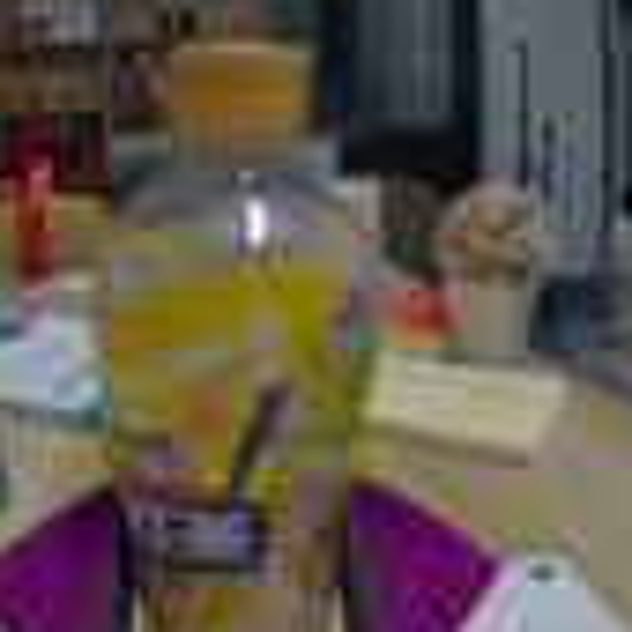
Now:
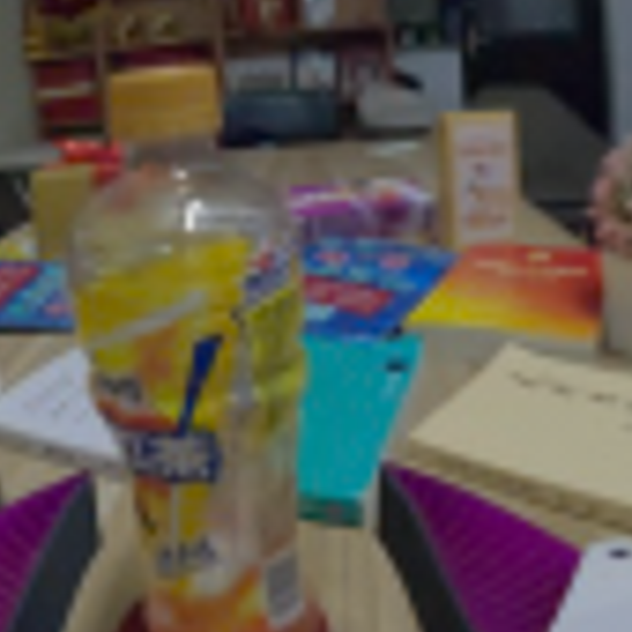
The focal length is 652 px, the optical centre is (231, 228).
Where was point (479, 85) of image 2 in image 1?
[353, 170]
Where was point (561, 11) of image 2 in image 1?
[440, 106]
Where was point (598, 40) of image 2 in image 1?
[473, 135]
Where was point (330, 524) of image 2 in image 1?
hidden
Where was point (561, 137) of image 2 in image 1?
[430, 223]
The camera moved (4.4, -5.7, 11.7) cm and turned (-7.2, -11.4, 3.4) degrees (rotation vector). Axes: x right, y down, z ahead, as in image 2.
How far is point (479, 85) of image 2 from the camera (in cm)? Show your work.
Same point in image 1: (353, 170)
Lens distortion: too large to triangulate
Estimated depth ≈ 326.2 cm
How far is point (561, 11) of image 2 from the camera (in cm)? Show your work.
Same point in image 1: (440, 106)
Lens distortion: too large to triangulate
Estimated depth ≈ 306.0 cm
